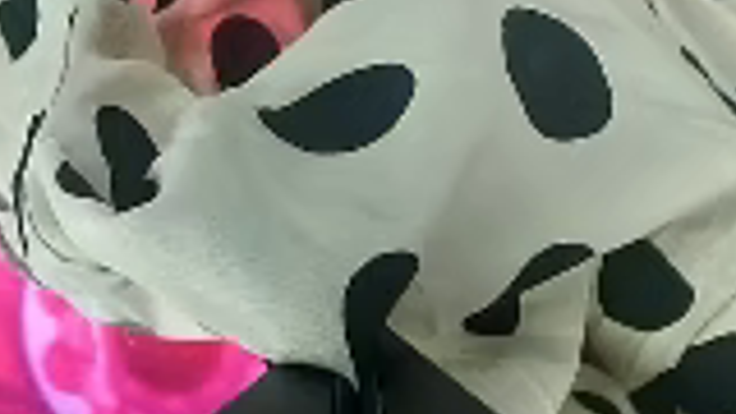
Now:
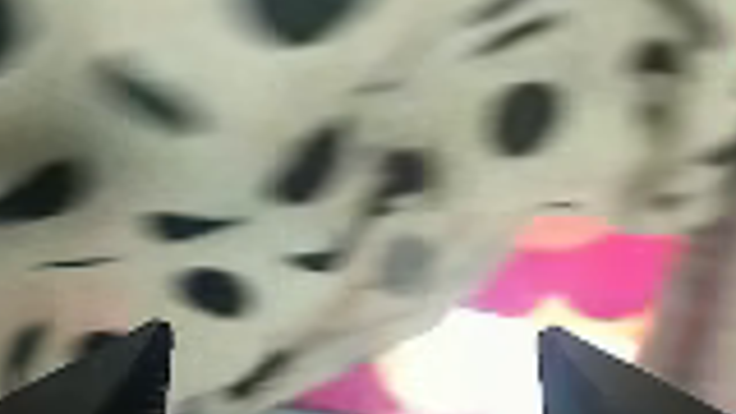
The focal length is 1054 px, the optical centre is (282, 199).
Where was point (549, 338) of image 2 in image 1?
on the gripper
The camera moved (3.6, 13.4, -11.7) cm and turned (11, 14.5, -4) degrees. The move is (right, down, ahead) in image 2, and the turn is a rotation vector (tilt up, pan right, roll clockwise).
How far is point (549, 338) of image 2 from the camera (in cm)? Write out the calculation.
In image 1: it moves with the camera, so can't triangulate
Depth by eye ≈ 16.1 cm
